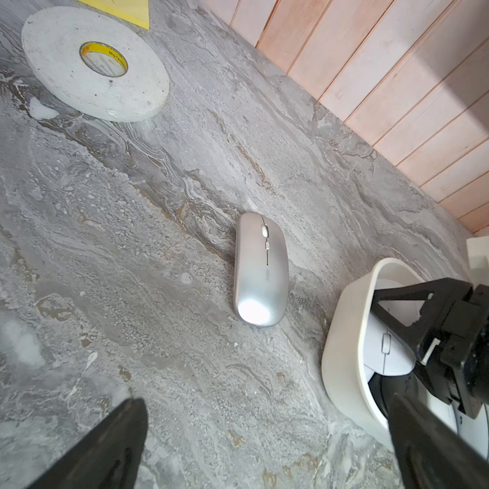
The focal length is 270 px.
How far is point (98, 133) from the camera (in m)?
0.25
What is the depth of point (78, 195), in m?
0.22
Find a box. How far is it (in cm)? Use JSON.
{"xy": [344, 340], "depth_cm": 24.8}
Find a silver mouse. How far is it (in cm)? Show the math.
Location: (261, 270)
Endpoints: (259, 326), (264, 216)
Size in pixels = sqrt((264 - 259)^2 + (326 - 216)^2) = 110 px
True size ≈ 10.4 cm
Depth = focal length * true size / size in pixels = 270 * 10.4 / 110 = 25.5 cm
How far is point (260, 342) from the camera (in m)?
0.25
